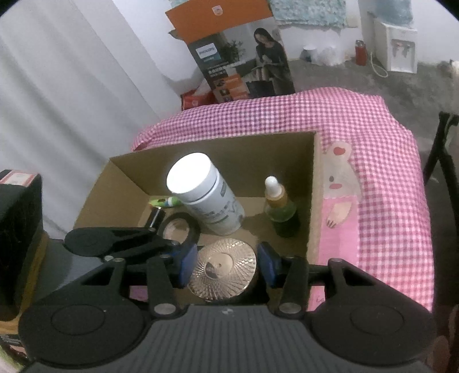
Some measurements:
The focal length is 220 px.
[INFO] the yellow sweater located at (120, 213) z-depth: can't see any yellow sweater
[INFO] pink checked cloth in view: yes
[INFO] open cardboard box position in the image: (243, 152)
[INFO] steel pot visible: no
